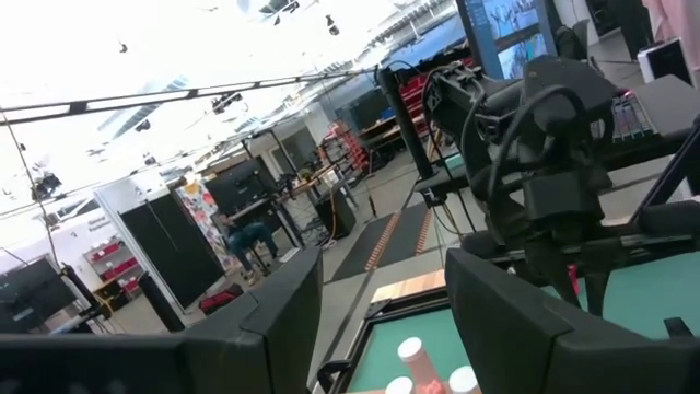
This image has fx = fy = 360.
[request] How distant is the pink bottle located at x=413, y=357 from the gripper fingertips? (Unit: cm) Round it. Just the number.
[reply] 28
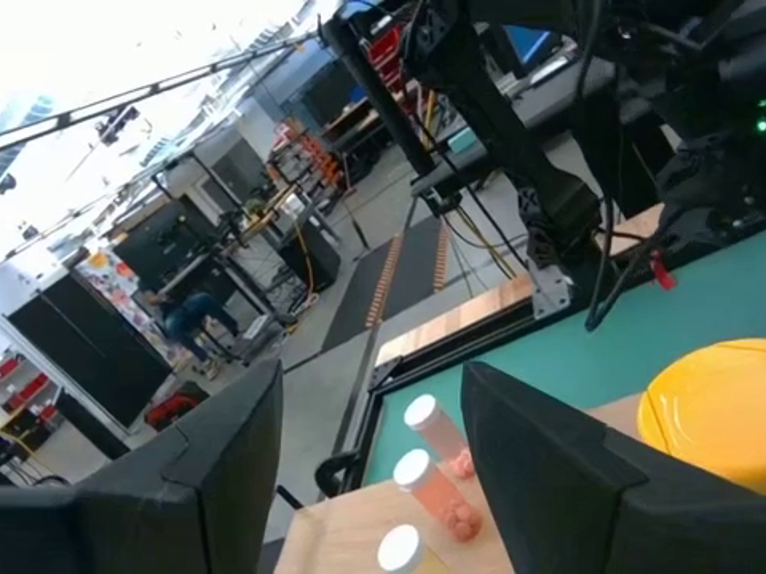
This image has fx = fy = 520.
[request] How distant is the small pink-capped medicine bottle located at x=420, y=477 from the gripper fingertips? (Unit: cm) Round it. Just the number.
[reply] 23
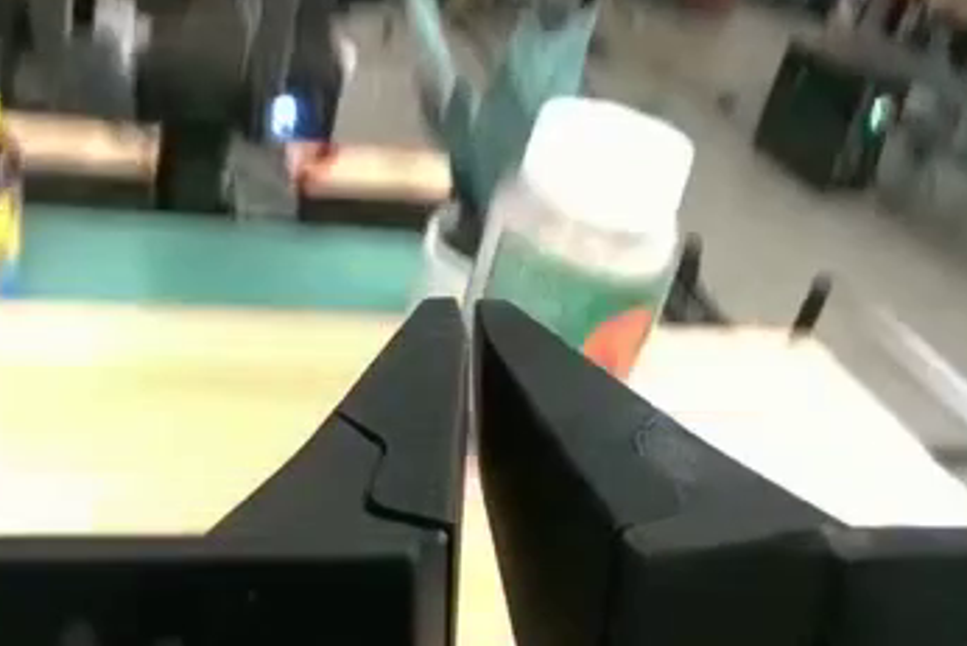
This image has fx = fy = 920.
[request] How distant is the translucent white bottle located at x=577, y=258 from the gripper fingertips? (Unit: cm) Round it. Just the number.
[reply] 18
